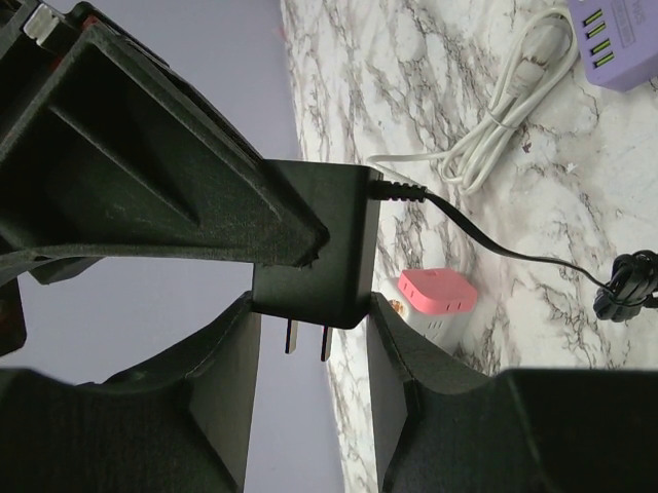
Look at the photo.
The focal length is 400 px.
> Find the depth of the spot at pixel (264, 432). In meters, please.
0.697
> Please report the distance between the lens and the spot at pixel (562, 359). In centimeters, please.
33.2
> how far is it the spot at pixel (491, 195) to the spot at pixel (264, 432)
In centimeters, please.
55.3
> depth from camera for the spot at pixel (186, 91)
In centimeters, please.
12.8
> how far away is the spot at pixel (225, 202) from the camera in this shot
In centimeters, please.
11.5
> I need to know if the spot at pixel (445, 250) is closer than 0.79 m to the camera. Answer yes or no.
yes
